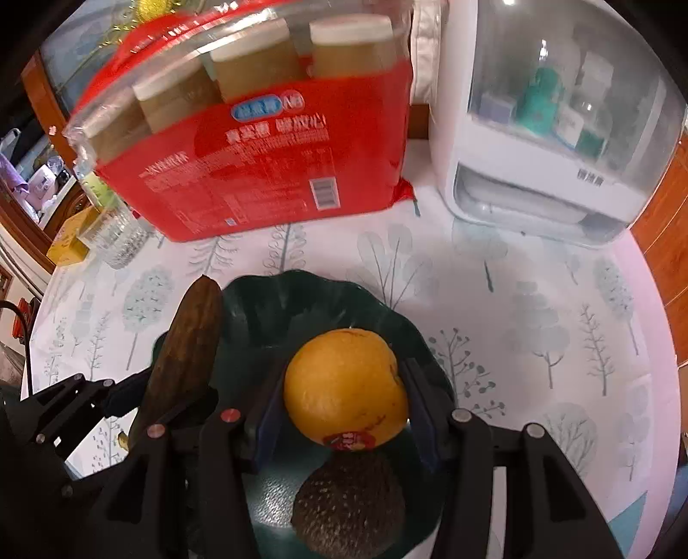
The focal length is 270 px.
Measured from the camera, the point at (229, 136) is 149mm away.
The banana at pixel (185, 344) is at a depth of 125mm.
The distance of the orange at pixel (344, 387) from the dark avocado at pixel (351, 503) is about 64mm.
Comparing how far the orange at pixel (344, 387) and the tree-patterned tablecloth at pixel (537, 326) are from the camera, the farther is the tree-patterned tablecloth.
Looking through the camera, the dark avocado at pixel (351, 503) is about 93mm away.
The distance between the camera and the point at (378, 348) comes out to 102mm.
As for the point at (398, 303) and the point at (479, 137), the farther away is the point at (398, 303).
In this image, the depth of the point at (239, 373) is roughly 181mm.
